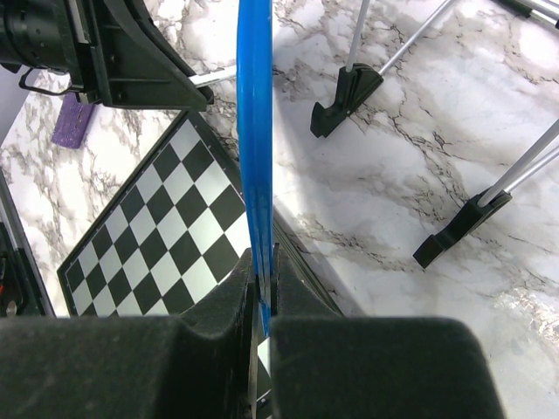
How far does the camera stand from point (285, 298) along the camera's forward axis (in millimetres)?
89

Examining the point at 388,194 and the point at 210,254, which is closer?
the point at 388,194

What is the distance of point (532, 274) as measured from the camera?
0.229 metres

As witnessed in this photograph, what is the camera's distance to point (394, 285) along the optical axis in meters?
0.273

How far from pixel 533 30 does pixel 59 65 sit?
1.229ft

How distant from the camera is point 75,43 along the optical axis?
0.843 feet

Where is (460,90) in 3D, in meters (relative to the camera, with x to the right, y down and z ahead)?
(0.142, -0.096, 0.269)

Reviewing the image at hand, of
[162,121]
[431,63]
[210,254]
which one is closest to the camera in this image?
[431,63]

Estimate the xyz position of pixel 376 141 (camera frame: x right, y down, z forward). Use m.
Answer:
(0.083, -0.060, 0.298)

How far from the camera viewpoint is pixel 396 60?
299mm

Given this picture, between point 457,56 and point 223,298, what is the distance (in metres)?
0.284

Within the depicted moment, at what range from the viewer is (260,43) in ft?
0.225

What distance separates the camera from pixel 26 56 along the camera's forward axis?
0.919 feet

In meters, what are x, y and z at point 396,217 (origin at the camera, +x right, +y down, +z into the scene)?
(0.093, 0.005, 0.280)

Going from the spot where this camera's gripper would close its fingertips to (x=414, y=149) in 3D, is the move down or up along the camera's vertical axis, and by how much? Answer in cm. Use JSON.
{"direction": "up", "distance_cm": 7.0}

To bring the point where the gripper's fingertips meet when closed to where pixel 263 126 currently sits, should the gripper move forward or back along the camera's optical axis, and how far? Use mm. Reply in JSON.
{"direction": "back", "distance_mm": 77}

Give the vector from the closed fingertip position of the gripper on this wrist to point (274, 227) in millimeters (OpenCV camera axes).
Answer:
(-1, -4, 176)

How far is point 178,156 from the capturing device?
1.282 ft

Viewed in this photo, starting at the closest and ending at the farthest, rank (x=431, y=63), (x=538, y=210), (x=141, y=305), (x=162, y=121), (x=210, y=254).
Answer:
(x=538, y=210), (x=431, y=63), (x=210, y=254), (x=141, y=305), (x=162, y=121)

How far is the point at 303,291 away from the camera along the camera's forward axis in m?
0.095

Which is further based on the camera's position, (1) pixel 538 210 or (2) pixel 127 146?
(2) pixel 127 146

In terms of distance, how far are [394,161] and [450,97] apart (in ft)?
0.215

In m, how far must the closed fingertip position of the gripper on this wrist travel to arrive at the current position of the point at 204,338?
0.107

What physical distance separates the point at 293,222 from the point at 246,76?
0.262m

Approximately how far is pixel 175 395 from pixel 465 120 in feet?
0.950

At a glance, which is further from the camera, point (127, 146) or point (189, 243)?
point (127, 146)

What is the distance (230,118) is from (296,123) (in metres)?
0.081
